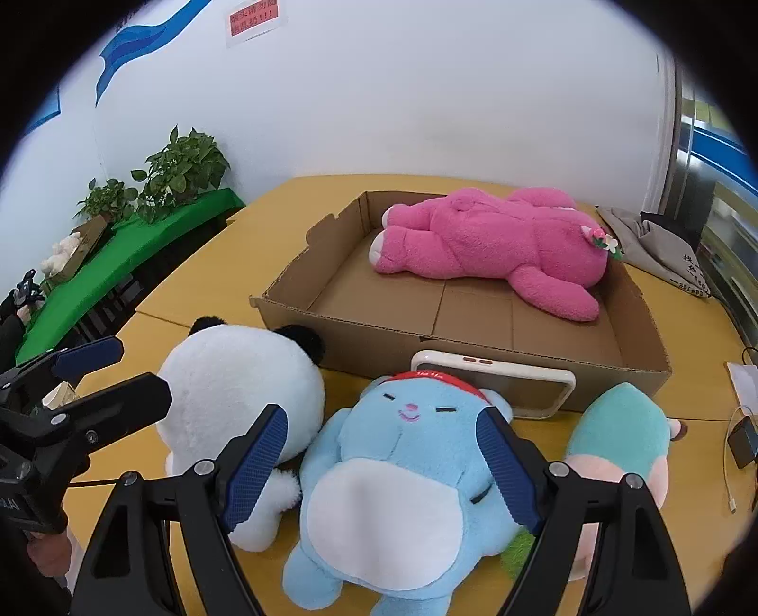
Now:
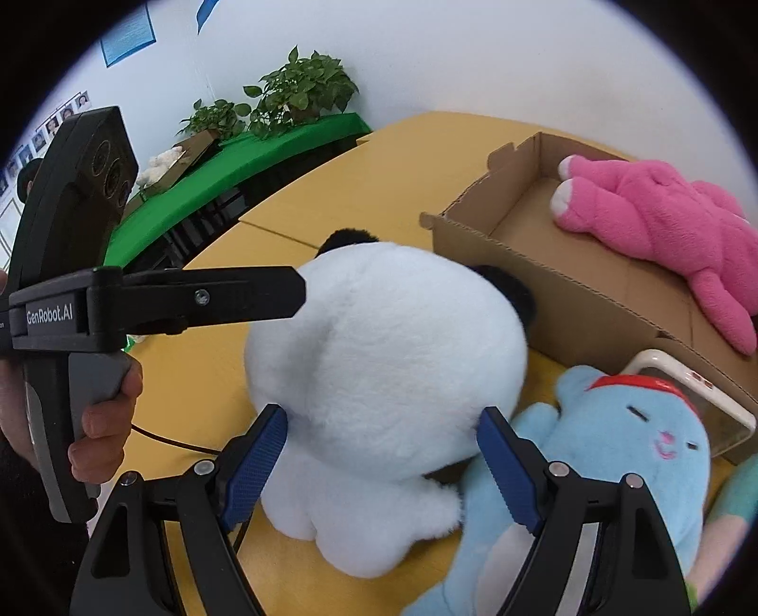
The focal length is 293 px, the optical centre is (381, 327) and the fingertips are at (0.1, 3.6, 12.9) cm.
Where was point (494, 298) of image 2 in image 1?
[288, 350]
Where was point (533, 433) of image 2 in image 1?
[334, 427]
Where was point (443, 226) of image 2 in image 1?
[261, 304]
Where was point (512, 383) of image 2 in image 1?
[313, 403]
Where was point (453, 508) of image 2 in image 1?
[291, 485]
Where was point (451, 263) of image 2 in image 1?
[261, 332]
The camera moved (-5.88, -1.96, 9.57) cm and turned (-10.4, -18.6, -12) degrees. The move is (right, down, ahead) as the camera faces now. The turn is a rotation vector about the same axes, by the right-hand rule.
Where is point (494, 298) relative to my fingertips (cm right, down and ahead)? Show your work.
Match in image 1: (288, 350)
Lens distortion: too large to triangulate
Depth by eye ≈ 13.5 cm
Right of the camera ≈ 5.5 cm
Down from the camera ≈ -1.4 cm
Offset = (right, down, depth) − fingertips = (5.5, -1.4, 13.5) − (0.1, 3.6, 12.9) = (5.4, -5.0, 0.6) cm
Between the fingers? no
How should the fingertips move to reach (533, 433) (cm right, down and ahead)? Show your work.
Match in image 1: (334, 427)
Lens distortion: too large to triangulate
Depth by eye ≈ 13.9 cm
Right of the camera ≈ 8.4 cm
Down from the camera ≈ 5.9 cm
Offset = (right, down, depth) − fingertips = (8.4, 5.9, 13.9) − (0.1, 3.6, 12.9) = (8.3, 2.3, 1.0) cm
Between the fingers? no
